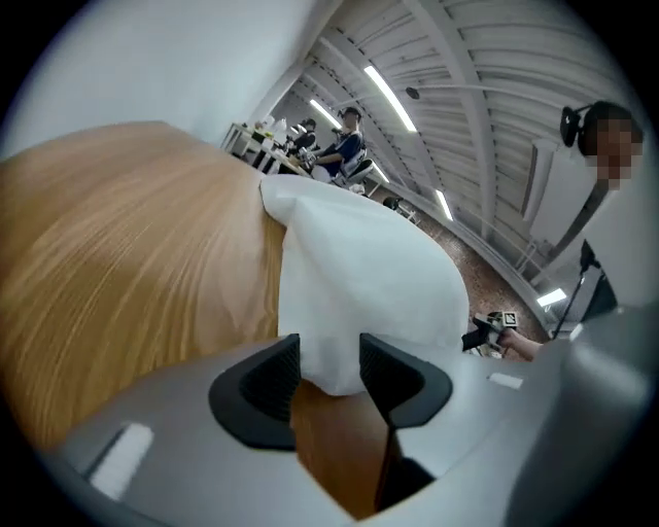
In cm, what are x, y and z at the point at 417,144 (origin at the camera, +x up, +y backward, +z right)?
(259.1, -268.6, 197.9)

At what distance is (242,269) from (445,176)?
4.73m

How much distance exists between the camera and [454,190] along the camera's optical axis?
3.21m

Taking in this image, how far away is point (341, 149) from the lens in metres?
1.53

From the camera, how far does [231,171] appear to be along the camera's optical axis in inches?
10.75

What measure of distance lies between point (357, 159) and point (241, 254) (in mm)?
1979

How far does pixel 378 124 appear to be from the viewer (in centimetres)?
333.8

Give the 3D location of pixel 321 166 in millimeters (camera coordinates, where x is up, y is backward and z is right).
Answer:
(1126, -1670, -74)

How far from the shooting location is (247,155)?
3.31 metres

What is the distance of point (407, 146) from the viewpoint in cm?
335.2

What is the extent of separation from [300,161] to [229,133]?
4.859 ft

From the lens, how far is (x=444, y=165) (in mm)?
2751

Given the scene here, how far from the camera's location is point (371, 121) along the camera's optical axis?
3.36 metres

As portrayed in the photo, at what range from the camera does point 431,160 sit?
296.8cm

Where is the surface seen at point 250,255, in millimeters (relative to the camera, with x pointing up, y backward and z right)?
(6, -158, -84)
